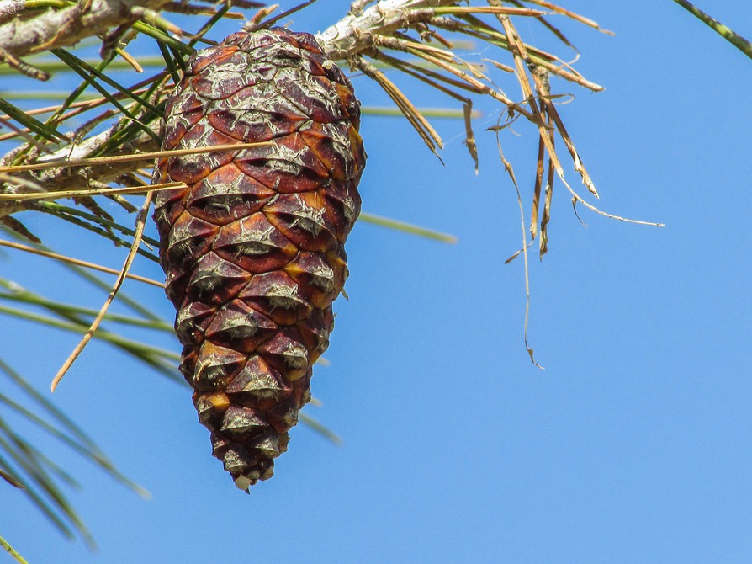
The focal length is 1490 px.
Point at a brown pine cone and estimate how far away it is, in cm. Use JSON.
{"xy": [258, 232], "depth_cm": 29.9}
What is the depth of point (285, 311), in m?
0.300
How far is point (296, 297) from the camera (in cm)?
30.1
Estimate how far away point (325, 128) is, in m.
0.315
